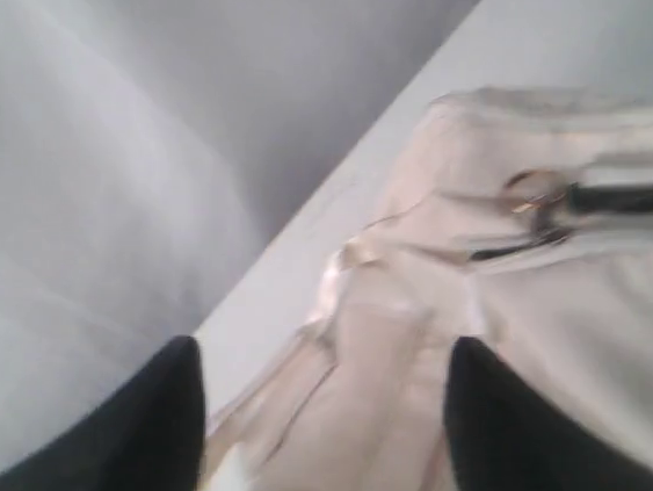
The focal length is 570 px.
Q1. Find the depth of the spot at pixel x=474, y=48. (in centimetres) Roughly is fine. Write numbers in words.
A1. sixty-one centimetres

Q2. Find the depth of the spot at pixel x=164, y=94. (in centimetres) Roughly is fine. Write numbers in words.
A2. fifty-three centimetres

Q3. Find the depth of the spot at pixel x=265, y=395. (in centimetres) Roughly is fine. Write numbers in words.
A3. forty-four centimetres

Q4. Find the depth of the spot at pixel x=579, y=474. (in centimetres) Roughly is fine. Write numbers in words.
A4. nine centimetres

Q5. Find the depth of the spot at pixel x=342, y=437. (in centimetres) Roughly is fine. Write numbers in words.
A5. thirty-seven centimetres

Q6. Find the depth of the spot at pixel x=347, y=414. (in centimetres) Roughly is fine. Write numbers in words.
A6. thirty-eight centimetres

